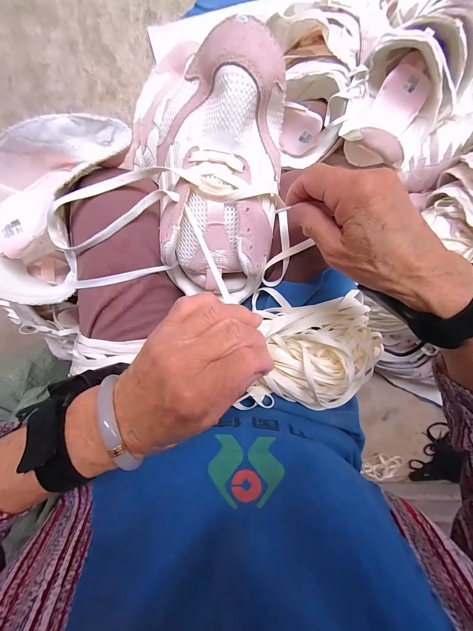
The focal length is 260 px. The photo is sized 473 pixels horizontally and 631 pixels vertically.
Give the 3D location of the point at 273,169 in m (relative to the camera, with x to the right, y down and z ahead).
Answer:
(0.036, -0.141, 0.252)

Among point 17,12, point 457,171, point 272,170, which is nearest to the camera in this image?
point 272,170

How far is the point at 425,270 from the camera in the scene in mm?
169

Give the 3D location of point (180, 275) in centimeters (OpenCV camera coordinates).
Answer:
(-6.3, -4.5, 29.7)

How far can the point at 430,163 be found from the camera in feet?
1.948

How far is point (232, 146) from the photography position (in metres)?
0.222

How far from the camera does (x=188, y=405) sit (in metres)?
0.143

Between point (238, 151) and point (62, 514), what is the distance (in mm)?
343

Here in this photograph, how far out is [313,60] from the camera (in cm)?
51.9

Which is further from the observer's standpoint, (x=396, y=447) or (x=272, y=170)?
(x=396, y=447)

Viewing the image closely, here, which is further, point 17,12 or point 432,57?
point 17,12

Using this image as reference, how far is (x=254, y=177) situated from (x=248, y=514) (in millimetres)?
279

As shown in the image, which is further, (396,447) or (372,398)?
(396,447)

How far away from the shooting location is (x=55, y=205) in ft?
0.779

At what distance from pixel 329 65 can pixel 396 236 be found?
1.899 feet

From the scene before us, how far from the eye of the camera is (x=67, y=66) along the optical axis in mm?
634

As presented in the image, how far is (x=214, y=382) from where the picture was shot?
0.151 m

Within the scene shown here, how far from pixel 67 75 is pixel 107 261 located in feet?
2.304

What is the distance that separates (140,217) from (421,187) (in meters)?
0.700

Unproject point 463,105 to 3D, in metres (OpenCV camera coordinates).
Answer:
(0.494, -0.458, 0.573)

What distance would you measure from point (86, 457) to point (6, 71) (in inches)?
36.82

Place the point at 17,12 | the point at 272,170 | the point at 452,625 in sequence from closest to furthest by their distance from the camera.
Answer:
the point at 452,625, the point at 272,170, the point at 17,12

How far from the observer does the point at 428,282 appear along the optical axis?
17.0cm
